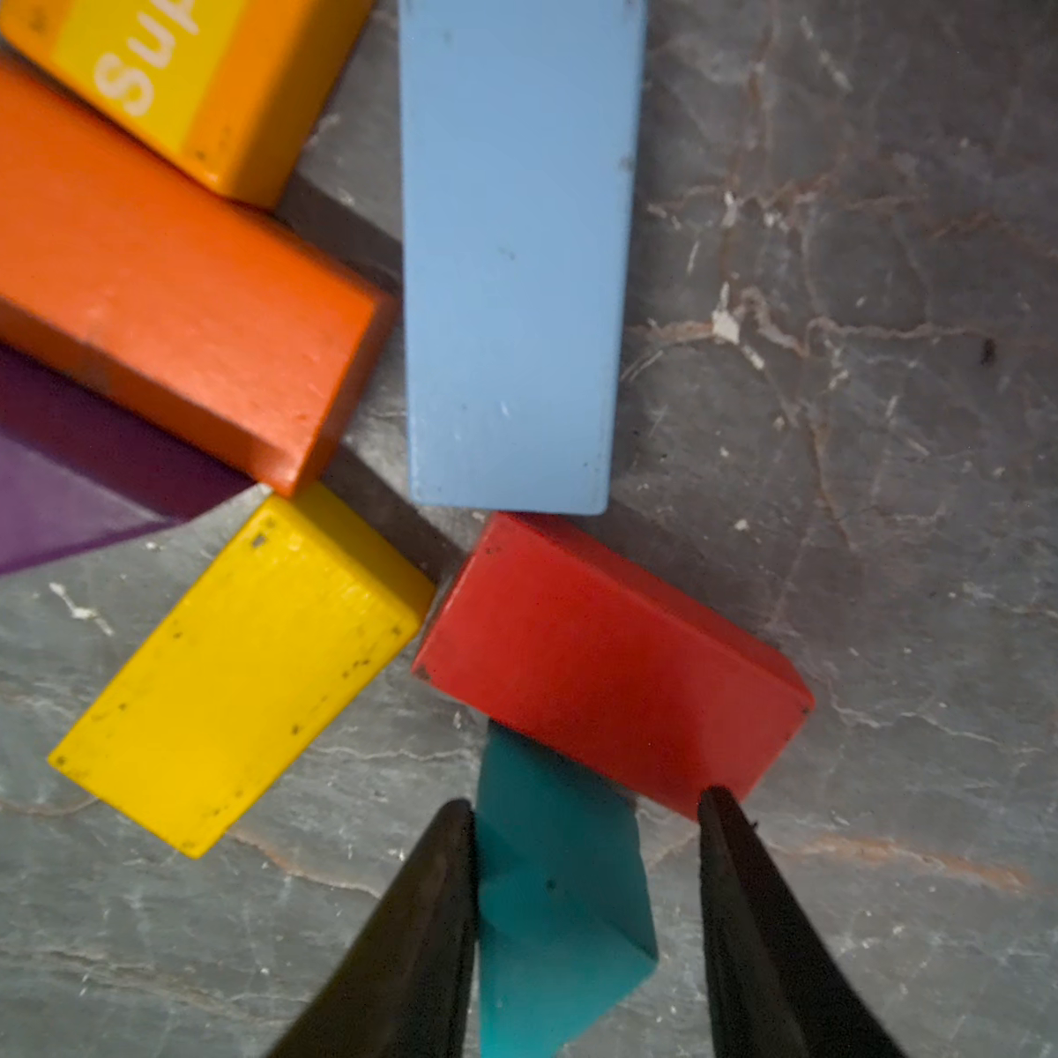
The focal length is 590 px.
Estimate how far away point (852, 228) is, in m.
0.091
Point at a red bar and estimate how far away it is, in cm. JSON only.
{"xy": [604, 659], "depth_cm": 9.3}
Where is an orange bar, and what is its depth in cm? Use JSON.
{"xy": [101, 274], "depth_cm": 7.3}
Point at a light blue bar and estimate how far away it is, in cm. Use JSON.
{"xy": [517, 257], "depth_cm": 7.6}
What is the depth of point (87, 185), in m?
0.070
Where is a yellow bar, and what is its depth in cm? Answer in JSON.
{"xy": [247, 668], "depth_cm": 9.1}
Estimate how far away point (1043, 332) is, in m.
0.097
